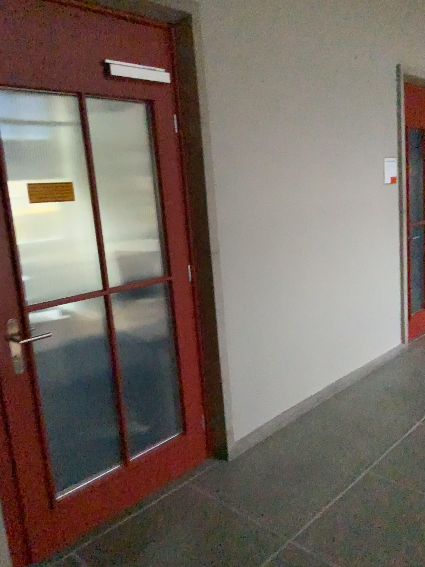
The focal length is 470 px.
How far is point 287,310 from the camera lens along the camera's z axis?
10.2 feet

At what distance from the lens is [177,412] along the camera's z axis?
259 cm

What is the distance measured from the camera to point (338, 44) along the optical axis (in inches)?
131

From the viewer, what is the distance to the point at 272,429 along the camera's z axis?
2980mm

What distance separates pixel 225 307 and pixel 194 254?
1.19 ft

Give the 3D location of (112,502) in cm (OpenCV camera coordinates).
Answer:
(-48, 110, 228)

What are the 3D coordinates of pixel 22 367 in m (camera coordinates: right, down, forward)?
(-0.78, 0.37, 1.93)

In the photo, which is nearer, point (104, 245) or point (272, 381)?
point (104, 245)

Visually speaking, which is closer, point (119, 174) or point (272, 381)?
point (119, 174)

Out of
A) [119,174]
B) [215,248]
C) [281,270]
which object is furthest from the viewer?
[281,270]

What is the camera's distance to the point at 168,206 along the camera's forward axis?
2465 mm

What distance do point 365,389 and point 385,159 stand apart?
6.30 feet

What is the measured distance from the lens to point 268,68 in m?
2.81

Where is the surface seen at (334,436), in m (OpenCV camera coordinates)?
(0.74, 0.96, 2.85)

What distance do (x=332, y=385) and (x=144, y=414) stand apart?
1.45 metres

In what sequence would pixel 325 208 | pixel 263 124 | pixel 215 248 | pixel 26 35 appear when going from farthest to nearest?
pixel 325 208 > pixel 263 124 > pixel 215 248 > pixel 26 35

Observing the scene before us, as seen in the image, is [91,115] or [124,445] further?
[124,445]

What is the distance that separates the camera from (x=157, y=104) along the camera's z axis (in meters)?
2.36

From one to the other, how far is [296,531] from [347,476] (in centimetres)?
50

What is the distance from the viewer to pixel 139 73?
2266mm

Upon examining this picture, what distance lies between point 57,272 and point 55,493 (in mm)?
971

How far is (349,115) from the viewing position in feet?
11.4

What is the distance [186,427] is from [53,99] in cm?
178
